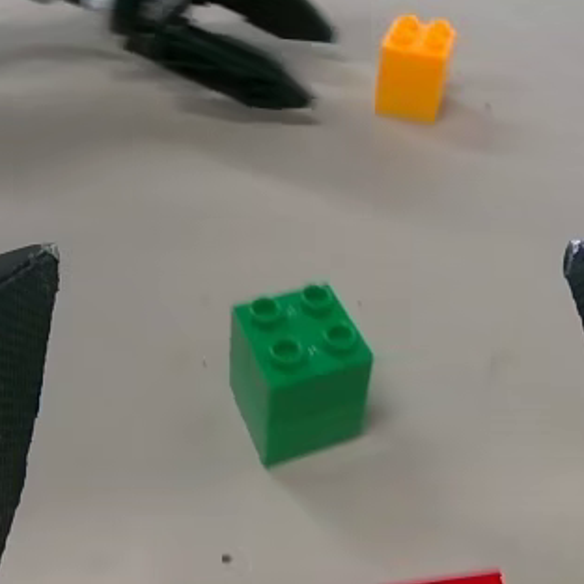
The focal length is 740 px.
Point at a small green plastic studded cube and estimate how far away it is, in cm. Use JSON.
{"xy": [299, 351], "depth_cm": 19.4}
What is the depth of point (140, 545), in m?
0.186
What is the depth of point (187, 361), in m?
0.234
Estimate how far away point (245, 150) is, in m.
0.325
